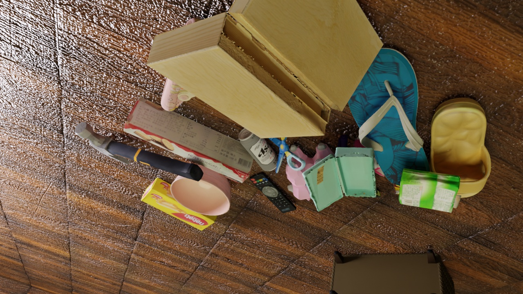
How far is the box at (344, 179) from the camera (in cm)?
73.1
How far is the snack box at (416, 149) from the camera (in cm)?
75.1
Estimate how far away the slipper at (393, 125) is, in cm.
64.4
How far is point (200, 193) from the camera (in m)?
0.876
